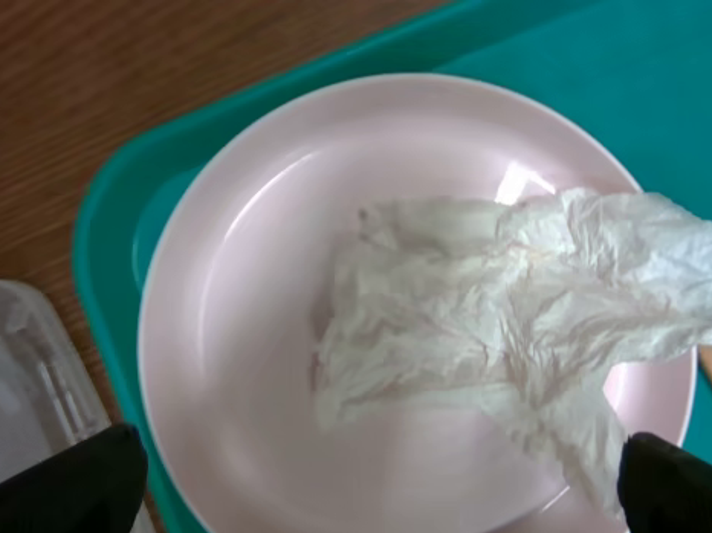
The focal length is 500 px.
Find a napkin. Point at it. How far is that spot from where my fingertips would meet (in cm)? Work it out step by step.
Where the fingertips would meet: pixel (379, 452), depth ~ 9.5 cm
Napkin: pixel (500, 298), depth ~ 18.4 cm
Ahead = object depth - fingertip depth = 18.4 - 9.5 = 8.9 cm
Right of the fingertips ~ 4.4 cm
Down from the fingertips ~ -2.6 cm
Straight-line distance = sqrt(ahead**2 + right**2 + down**2) = sqrt(8.9**2 + 4.4**2 + (-2.6)**2) = 10.3 cm
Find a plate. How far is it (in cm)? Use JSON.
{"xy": [416, 478], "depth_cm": 18.9}
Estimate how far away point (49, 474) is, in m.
0.071
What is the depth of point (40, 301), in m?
0.198
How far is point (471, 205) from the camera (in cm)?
18.4
